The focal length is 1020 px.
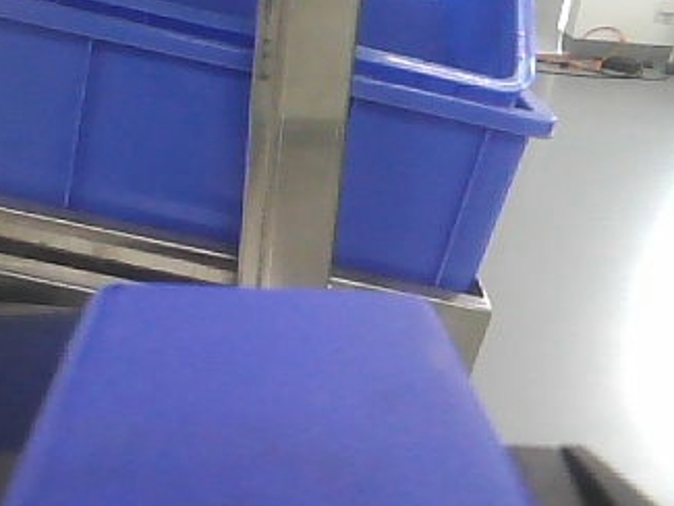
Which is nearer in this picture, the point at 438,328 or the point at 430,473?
the point at 430,473

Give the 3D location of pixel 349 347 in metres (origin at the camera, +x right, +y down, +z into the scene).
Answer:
(0.001, 0.009, 0.104)

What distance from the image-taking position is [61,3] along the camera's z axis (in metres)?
0.687

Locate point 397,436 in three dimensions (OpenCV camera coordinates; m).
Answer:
(0.005, 0.016, 0.090)

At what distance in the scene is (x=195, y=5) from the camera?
0.943 metres

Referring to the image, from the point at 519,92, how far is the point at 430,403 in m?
0.646

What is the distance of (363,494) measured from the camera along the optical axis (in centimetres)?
8.2

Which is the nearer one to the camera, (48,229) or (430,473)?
(430,473)

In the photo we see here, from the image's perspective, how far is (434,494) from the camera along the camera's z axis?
0.269 feet

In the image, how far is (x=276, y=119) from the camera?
650mm

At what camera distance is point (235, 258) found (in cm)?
72.5

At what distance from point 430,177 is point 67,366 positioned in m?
0.647

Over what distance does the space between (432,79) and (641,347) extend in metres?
1.654

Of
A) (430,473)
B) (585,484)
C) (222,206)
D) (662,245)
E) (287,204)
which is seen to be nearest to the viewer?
(430,473)

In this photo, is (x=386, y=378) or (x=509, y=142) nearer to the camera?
(x=386, y=378)

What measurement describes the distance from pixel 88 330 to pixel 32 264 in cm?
62.9

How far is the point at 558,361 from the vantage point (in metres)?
2.138

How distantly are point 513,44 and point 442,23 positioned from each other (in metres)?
0.217

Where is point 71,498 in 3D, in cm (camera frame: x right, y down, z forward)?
(-2.1, 1.9, 7.9)

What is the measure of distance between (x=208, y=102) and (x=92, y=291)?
15.2 cm

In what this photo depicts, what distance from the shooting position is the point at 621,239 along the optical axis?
2.770 m

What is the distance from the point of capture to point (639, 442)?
6.233 ft

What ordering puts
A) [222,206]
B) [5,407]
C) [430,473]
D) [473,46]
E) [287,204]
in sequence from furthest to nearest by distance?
[473,46]
[222,206]
[287,204]
[5,407]
[430,473]
